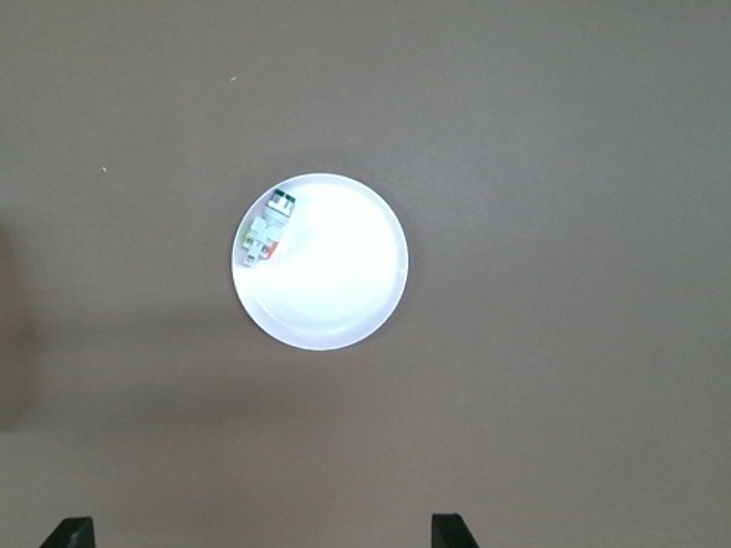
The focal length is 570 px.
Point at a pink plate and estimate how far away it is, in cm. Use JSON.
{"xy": [344, 310], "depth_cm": 61.8}
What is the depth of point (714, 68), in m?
0.573
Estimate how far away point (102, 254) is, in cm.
62.5
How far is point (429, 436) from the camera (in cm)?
63.6
